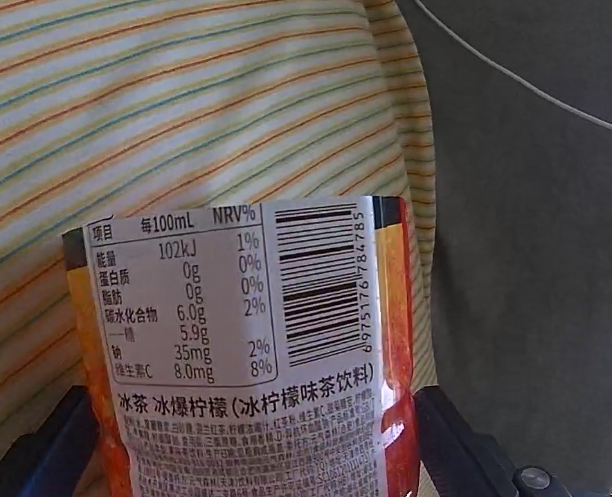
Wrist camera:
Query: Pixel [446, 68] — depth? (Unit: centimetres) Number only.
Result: 24.4
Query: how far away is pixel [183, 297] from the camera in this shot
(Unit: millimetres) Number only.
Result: 65
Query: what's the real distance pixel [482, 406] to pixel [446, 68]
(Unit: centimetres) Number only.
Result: 29.9
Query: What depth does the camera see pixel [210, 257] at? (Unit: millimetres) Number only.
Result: 65
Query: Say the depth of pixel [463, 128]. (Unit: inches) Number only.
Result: 10.1
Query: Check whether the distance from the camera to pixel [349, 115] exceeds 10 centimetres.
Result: yes
